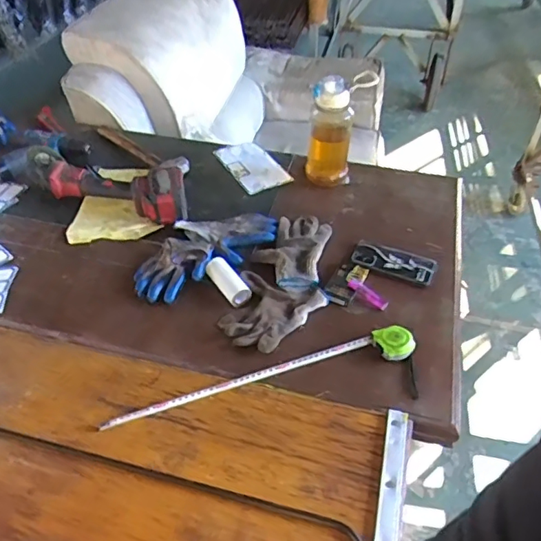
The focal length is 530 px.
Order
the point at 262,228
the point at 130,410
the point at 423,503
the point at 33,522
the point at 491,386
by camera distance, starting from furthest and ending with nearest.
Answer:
the point at 491,386 > the point at 423,503 > the point at 262,228 > the point at 130,410 > the point at 33,522

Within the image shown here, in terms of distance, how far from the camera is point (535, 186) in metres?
2.237

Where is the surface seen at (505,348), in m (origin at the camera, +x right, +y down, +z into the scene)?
(0.803, 0.267, 1.812)

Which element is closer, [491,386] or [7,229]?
[7,229]

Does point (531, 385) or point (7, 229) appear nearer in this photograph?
point (7, 229)

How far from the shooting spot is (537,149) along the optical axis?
6.936ft

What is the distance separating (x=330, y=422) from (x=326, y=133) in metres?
0.626

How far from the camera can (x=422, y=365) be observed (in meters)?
0.863

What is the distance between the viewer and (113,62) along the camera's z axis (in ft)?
4.806

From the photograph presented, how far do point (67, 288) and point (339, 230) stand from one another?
1.786ft

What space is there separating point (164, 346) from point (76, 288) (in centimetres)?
21.6

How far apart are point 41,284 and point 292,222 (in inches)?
19.57

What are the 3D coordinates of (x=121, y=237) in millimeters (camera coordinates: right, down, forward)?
(-311, -70, 1109)

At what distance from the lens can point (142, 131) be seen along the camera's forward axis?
1.495 metres

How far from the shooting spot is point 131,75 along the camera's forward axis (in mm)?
1493

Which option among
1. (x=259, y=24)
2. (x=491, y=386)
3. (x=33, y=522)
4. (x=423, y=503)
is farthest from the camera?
(x=259, y=24)

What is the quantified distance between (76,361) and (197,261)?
27.3cm

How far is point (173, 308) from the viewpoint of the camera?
95.1 centimetres

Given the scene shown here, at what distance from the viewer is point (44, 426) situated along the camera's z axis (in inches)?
31.16

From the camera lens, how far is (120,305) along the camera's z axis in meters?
0.950

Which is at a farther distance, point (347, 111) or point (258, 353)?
point (347, 111)

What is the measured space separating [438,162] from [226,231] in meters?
1.867

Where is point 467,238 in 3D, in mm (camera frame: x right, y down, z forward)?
(854, -139, 2305)
